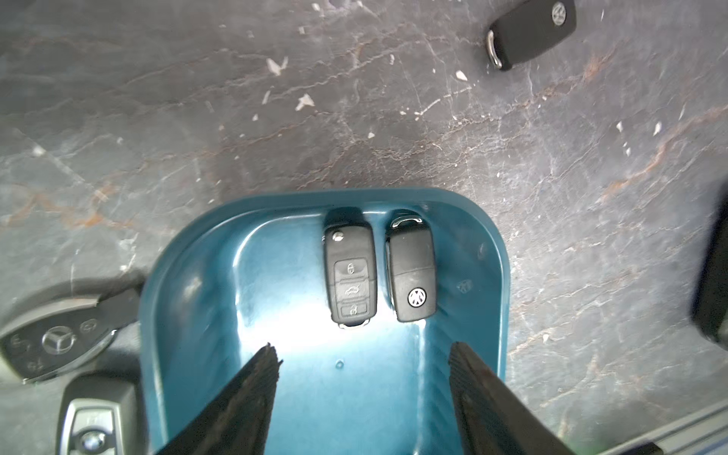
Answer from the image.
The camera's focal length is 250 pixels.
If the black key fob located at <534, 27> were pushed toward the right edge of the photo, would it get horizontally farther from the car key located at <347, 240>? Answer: Yes.
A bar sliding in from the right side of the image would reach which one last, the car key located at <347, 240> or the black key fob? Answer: The car key.
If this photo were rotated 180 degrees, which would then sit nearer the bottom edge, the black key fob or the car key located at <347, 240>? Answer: The black key fob.
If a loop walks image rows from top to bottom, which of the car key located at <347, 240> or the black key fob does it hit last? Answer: The car key.
